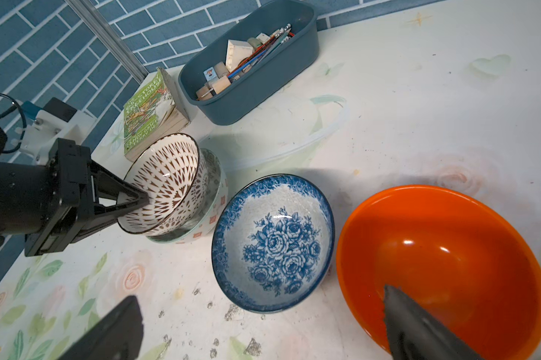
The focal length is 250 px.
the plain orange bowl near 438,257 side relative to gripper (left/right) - Right.
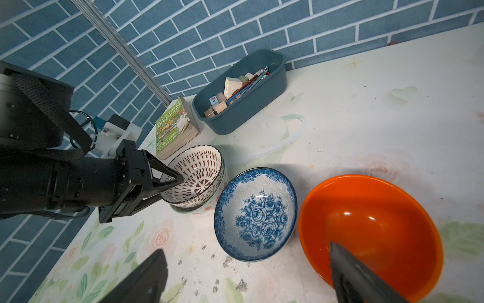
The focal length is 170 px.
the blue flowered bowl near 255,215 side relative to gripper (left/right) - Right.
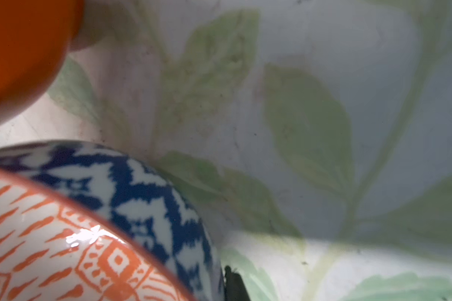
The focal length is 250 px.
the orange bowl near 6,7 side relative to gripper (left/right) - Left.
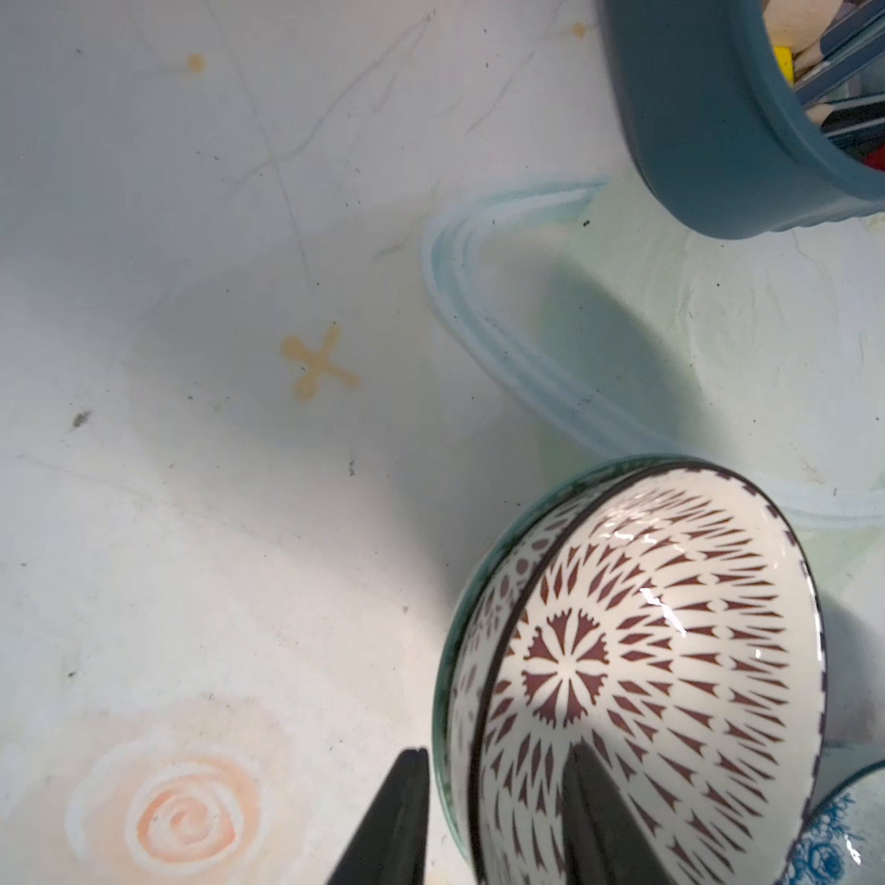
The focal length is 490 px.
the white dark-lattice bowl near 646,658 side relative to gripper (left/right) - Right.
